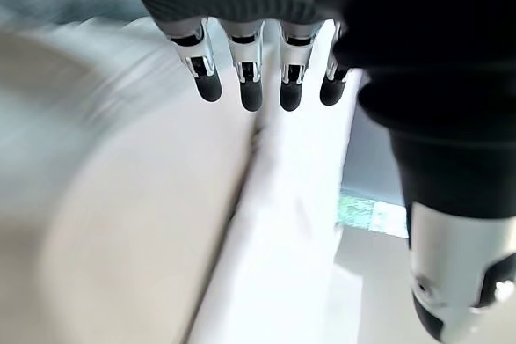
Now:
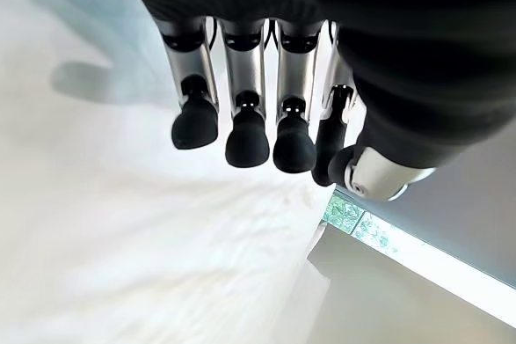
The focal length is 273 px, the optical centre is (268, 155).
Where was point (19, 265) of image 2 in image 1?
[157, 276]
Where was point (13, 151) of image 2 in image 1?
[150, 213]
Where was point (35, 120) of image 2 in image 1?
[155, 195]
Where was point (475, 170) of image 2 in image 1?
hidden
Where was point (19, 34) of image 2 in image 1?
[146, 158]
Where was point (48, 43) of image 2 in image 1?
[155, 158]
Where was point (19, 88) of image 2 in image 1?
[149, 182]
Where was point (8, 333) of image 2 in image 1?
[156, 324]
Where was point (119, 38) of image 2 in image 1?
[178, 142]
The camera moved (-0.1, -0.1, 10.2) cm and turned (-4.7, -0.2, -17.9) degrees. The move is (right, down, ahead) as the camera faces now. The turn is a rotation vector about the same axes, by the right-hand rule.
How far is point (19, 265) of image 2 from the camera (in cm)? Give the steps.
Same point in image 1: (157, 276)
Lens distortion: small
Without the rotation = (157, 276) rotated by (4.7, 0.2, 17.9) degrees = (134, 212)
Shift in x = 134 - 19 = 115 px
Pixels from centre = 134 - 268 = -134 px
Depth = (focal length × move right - pixels from centre × move ahead) / shift = (273 × (-0.1) - (-134) × 10.2) / 115 = (-27.3 - (-1366.8)) / 115 = 1339.5 / 115 = 11.6 cm
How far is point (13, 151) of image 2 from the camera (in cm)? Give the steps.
Same point in image 1: (150, 213)
Lens distortion: small
Without the rotation = (150, 213) rotated by (4.7, 0.2, 17.9) degrees = (144, 152)
Shift in x = 144 - 13 = 131 px
Pixels from centre = 144 - 268 = -124 px
Depth = (focal length × move right - pixels from centre × move ahead) / shift = (273 × (-0.1) - (-124) × 10.2) / 131 = (-27.3 - (-1264.8)) / 131 = 1237.5 / 131 = 9.4 cm
